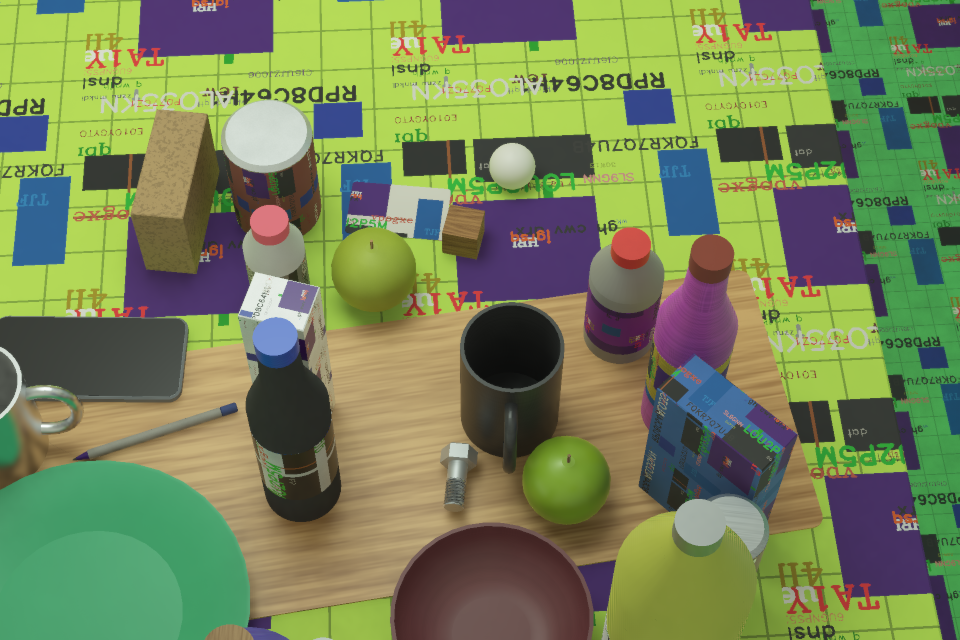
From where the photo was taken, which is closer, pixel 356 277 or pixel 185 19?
pixel 356 277

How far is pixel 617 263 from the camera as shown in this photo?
1.328 meters

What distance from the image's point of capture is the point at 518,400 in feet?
4.254

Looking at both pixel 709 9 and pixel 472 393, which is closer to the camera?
pixel 472 393

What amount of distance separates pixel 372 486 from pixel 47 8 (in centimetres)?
58.6

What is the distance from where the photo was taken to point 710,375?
1.234 m

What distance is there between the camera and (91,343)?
142.0 centimetres

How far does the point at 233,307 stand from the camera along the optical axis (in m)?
1.450

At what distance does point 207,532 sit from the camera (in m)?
1.325

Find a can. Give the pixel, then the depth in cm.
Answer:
(272,162), 139.2 cm

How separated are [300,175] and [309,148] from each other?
2.4cm

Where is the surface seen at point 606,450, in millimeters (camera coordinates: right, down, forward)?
(100, 104, 1381)

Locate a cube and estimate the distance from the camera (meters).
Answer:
(463, 231), 1.455 meters

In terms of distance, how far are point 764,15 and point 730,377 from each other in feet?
1.288

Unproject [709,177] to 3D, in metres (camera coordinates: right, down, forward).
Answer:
(0.201, -0.125, 1.523)

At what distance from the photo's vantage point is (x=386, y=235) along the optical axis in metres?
1.414

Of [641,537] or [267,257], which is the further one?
[267,257]

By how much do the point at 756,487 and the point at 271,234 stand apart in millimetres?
423

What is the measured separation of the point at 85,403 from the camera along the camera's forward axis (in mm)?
1400
